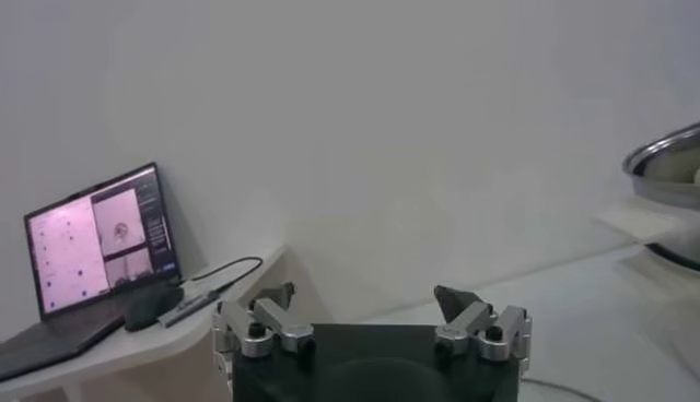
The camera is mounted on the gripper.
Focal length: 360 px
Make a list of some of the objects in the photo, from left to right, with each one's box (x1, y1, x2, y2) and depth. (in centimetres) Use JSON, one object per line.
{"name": "black laptop", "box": [0, 164, 180, 381], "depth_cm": 78.3}
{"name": "black computer mouse", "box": [125, 286, 184, 332], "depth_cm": 50.7}

